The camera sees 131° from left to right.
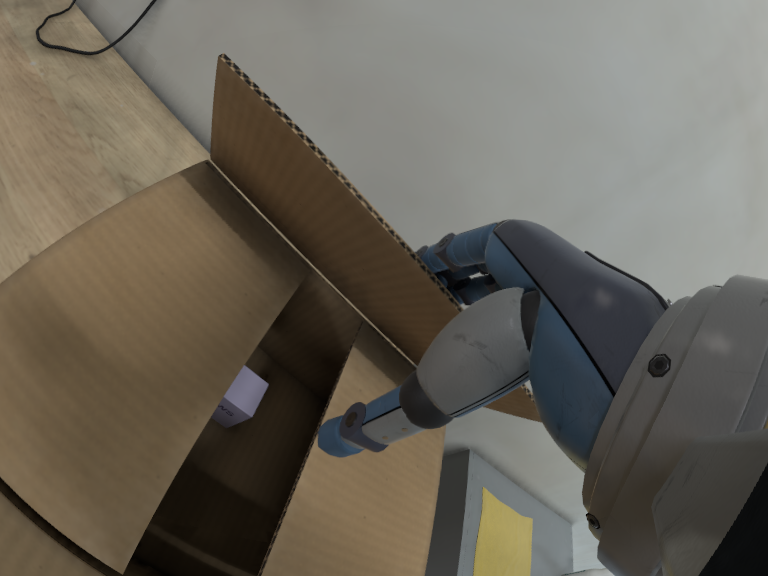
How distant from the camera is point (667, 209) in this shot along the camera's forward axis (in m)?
0.32

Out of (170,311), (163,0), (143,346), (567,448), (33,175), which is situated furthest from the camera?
(163,0)

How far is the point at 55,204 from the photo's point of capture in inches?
8.22

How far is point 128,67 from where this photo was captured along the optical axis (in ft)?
1.11

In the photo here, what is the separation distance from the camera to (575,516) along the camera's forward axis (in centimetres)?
88.0

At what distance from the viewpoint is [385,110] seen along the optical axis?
1.145 feet

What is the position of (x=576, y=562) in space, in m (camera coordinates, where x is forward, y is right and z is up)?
(1.371, 1.219, -1.739)

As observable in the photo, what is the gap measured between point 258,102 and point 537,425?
2.315ft

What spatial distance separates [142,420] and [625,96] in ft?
1.64

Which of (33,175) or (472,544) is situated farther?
(472,544)

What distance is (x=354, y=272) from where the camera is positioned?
0.22 m

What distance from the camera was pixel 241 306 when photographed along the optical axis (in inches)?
7.59

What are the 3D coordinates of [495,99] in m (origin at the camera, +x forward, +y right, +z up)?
(0.316, 0.123, 0.207)

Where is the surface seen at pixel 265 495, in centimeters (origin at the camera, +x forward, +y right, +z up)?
(25.2, -10.8, -18.8)

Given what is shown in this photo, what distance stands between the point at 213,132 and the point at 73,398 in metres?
0.17

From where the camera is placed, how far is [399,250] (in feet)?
0.53

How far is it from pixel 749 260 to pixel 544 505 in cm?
91.6

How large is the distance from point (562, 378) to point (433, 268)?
10.7cm

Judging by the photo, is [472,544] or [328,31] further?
[472,544]

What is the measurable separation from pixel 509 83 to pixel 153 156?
43.2 centimetres

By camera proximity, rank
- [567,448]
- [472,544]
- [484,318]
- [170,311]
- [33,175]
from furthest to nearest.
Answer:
[472,544]
[33,175]
[170,311]
[484,318]
[567,448]

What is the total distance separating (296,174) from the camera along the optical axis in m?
0.16

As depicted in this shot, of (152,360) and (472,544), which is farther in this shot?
(472,544)
